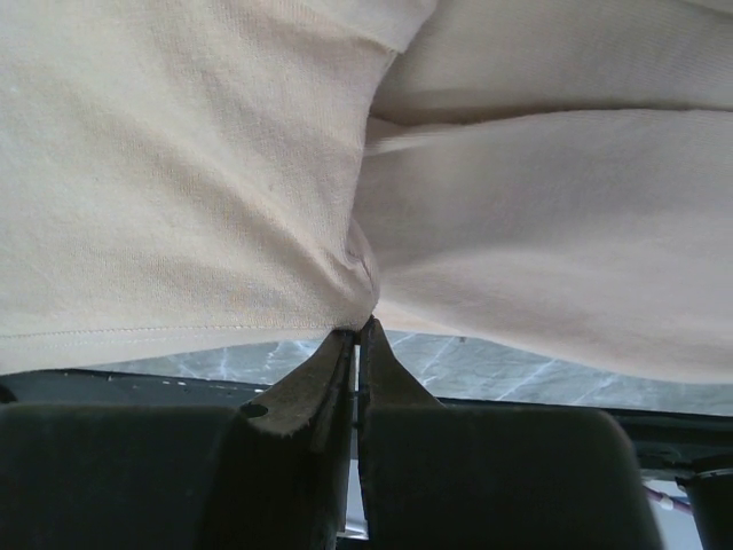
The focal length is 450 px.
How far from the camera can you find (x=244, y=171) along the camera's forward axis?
4.84 inches

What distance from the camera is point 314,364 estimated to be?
10.2 centimetres

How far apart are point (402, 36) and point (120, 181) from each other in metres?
0.09

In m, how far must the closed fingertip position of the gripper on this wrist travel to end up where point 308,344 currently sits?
0.09

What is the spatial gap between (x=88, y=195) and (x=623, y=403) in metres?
0.27

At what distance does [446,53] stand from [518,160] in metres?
0.04

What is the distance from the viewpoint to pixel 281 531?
0.166ft

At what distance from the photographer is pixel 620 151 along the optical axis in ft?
0.40

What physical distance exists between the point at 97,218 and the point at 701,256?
0.20 metres

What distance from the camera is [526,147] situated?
0.12 meters

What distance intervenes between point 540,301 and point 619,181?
2.40 inches

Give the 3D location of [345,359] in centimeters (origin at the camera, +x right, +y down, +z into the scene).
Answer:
(-0.7, 2.0, 10.6)

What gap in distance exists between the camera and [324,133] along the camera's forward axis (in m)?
0.11

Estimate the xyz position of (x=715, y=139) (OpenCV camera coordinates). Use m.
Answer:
(0.089, -0.035, 0.116)

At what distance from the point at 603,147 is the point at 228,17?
0.322ft

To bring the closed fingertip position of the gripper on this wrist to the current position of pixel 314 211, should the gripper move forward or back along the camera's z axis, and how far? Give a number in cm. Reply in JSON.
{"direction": "back", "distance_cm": 2.3}

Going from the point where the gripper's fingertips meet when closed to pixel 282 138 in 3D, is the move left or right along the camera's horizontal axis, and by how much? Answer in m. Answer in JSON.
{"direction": "left", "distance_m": 0.018}

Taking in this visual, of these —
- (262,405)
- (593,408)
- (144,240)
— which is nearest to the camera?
(262,405)

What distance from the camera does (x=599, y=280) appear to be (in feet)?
0.52

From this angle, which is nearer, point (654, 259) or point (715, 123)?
point (715, 123)

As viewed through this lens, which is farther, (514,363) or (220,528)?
(514,363)

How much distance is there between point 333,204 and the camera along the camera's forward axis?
125mm

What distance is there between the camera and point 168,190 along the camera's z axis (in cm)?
13.5

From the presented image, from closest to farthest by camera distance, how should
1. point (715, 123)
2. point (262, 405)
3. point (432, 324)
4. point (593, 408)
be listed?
1. point (262, 405)
2. point (715, 123)
3. point (432, 324)
4. point (593, 408)

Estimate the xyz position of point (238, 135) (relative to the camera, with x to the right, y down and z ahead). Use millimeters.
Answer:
(-35, -35, 116)

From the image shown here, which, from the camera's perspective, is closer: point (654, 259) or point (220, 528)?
point (220, 528)

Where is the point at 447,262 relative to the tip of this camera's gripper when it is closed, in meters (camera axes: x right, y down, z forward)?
(0.031, -0.022, 0.011)
